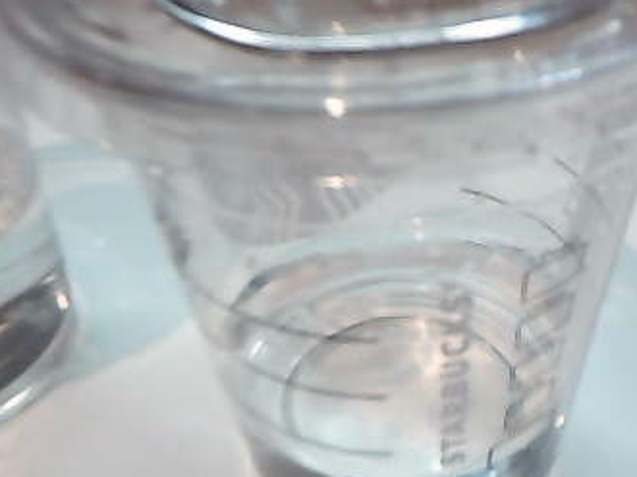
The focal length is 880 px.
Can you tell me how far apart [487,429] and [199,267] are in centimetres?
8.8

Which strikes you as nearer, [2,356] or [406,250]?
[2,356]

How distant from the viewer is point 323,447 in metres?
0.176

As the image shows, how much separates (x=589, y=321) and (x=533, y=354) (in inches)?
0.66

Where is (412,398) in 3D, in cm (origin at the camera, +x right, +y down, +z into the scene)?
(2.0, 3.4, 18.4)

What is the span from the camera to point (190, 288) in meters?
0.217

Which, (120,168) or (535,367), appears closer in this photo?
(535,367)

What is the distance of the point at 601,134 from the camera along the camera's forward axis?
9.97 inches

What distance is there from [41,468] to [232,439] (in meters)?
0.039

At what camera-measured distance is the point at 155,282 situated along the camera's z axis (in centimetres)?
22.3

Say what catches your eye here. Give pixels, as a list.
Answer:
- cup [390,205]

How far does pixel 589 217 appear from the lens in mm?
226

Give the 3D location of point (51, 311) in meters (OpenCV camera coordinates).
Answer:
(-0.063, 0.017, 0.207)

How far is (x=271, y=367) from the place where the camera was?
0.195 metres

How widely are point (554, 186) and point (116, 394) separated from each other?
0.127 meters

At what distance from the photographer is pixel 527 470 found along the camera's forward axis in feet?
0.546

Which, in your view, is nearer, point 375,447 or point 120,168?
point 375,447

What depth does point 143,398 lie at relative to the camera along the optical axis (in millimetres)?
192
